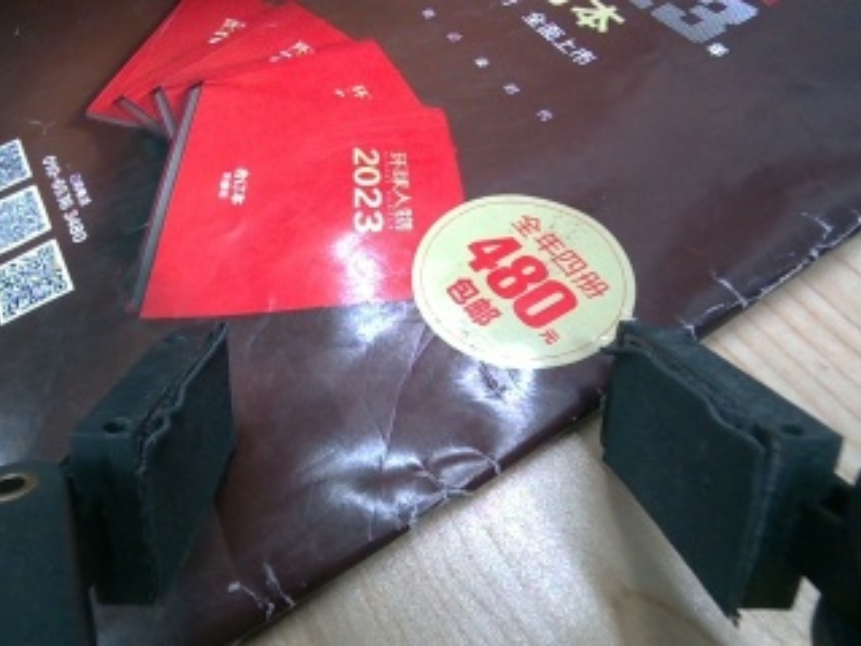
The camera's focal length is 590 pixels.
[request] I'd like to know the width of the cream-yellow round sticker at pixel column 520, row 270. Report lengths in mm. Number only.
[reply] 43
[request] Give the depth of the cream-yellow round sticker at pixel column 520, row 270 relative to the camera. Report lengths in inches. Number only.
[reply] 4.6
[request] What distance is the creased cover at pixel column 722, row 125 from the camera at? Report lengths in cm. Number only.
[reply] 13.4
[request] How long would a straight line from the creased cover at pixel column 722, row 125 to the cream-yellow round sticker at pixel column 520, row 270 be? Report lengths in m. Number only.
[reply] 0.065
